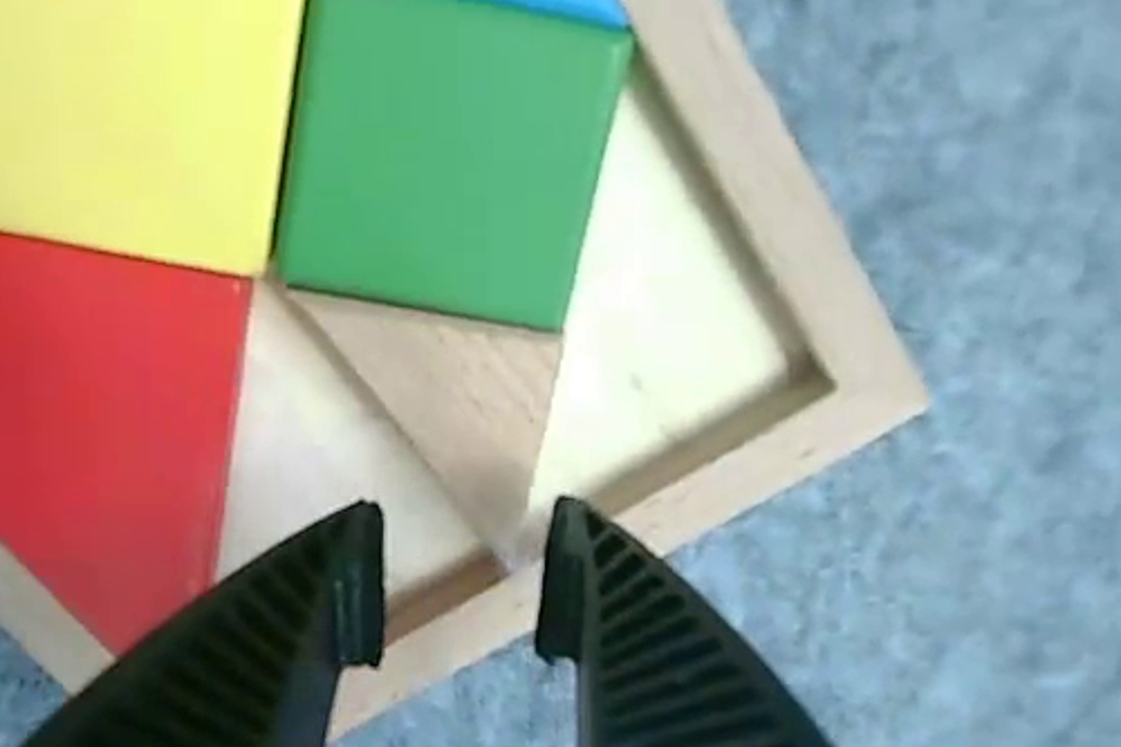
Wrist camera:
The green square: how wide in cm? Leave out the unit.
3.5
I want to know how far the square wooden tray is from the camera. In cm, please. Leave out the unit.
13.5
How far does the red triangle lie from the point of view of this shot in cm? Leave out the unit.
12.7
